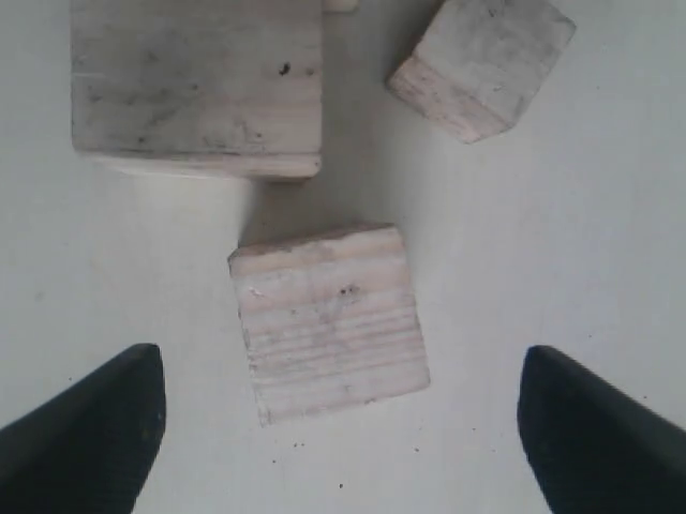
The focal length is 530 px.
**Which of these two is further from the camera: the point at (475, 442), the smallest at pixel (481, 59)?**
The point at (475, 442).

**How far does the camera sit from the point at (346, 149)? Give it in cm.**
19.9 cm.

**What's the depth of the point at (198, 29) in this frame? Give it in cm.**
12.9 cm.

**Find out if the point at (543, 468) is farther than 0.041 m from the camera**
Yes.

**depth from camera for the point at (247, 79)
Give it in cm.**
13.3 cm.

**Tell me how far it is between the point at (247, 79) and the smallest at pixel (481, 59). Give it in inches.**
3.0 in.

